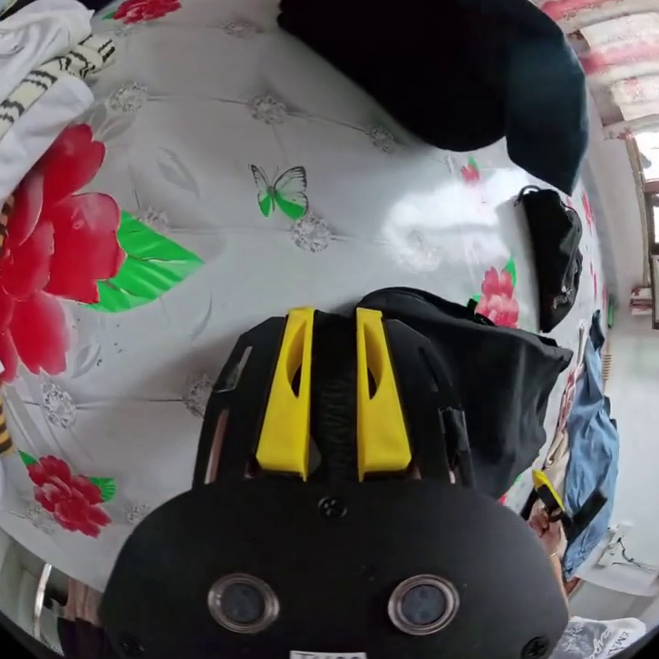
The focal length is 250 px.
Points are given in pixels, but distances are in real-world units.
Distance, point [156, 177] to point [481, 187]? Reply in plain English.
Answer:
43.2 cm or so.
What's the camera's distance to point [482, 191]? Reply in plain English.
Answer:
About 32.2 cm from the camera.
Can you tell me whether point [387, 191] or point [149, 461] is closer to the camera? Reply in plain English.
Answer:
Point [149, 461].
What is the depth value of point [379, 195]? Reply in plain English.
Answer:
Somewhere near 23.3 cm.
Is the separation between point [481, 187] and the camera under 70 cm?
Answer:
yes
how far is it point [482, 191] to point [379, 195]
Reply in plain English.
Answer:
Around 22.8 cm, point to point.
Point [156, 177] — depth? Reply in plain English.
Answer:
Close to 14.3 cm.
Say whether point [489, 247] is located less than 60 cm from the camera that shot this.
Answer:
yes
